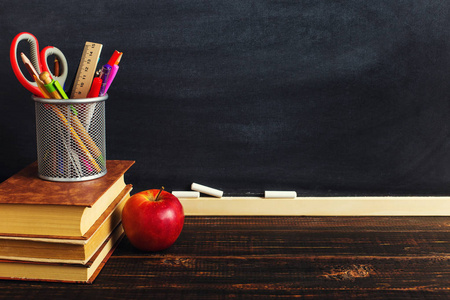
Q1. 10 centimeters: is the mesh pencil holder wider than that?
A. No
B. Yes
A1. A

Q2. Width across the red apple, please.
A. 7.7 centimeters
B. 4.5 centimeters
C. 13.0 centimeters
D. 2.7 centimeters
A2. A

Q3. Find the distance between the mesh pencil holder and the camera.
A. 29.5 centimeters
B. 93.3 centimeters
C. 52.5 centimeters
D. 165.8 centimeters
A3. B

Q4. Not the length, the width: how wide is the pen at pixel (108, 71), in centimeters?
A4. 1.1 centimeters

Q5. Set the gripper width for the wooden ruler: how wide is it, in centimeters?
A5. 2.1 centimeters

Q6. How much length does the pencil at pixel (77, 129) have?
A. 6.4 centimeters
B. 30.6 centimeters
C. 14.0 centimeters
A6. C

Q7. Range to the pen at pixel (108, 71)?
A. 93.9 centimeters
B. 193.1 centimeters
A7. A

